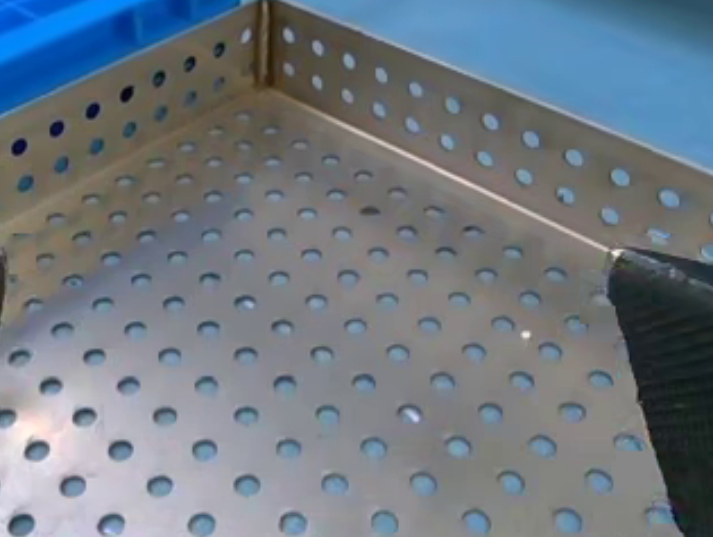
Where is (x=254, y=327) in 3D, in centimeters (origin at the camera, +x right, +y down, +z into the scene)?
(-2.9, 1.7, 25.4)

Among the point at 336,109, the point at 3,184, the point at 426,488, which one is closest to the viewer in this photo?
the point at 426,488

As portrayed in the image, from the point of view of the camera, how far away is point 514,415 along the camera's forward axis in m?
0.24

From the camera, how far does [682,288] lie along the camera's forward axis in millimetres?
94

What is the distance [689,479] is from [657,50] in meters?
0.31

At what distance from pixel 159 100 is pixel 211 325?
0.10 m

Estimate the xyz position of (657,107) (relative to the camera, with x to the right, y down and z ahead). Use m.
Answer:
(0.109, -0.059, 0.343)

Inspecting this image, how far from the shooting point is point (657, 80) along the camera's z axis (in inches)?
14.08

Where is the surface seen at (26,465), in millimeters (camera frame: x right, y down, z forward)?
(-81, 49, 212)

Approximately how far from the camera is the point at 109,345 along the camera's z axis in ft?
0.80

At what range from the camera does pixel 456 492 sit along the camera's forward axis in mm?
220

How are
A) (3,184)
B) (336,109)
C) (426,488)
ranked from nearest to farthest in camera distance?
1. (426,488)
2. (3,184)
3. (336,109)

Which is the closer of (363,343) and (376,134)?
(363,343)

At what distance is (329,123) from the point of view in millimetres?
333

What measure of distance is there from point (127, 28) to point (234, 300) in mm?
103

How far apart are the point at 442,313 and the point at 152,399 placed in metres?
0.09

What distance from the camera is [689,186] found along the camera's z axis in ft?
0.88

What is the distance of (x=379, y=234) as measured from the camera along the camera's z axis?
0.29m

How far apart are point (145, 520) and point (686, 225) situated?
172 mm

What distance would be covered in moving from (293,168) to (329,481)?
0.408ft

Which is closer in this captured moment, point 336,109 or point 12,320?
point 12,320

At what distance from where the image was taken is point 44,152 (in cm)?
27.8
